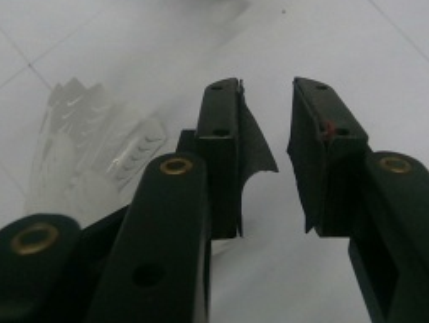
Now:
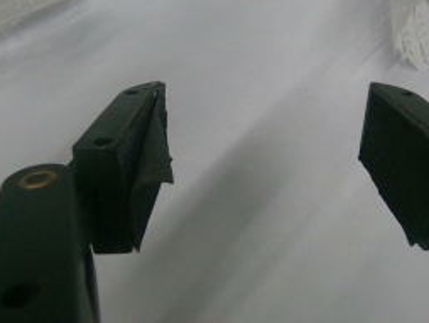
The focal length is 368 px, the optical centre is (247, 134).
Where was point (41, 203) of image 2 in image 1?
on the gripper
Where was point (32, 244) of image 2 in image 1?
on the gripper
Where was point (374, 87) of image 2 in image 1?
on the gripper
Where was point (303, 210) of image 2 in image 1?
out of view
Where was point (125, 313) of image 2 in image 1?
out of view
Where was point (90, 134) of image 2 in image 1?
on the gripper
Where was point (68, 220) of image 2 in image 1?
on the gripper
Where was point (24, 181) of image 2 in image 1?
on the gripper
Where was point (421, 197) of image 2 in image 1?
on the gripper
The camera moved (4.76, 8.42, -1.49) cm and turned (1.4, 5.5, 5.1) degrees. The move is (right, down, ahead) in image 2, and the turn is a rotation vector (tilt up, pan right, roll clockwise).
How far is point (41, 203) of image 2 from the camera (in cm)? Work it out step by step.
In image 1: it moves with the camera, so can't triangulate
Estimated depth ≈ 6.6 cm
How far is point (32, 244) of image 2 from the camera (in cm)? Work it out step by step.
In image 1: it moves with the camera, so can't triangulate
Estimated depth ≈ 5.8 cm
